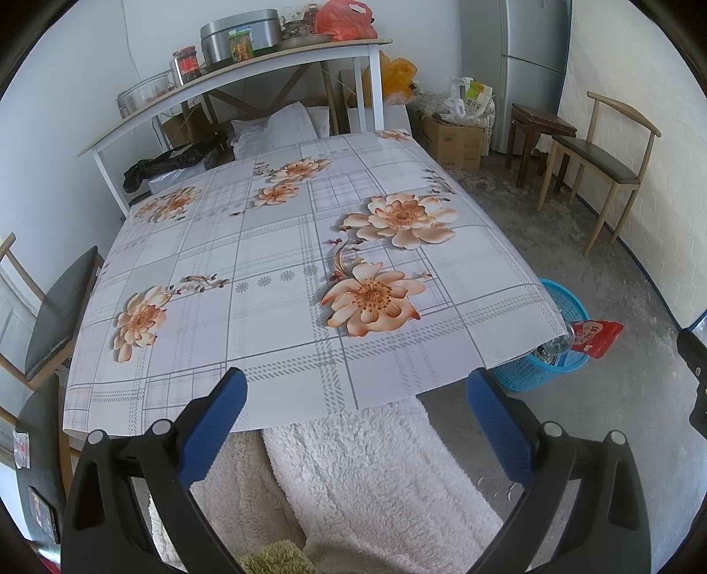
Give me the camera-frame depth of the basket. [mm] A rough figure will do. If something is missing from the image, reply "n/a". 520
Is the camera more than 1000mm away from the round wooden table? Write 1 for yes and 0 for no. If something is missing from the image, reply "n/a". n/a
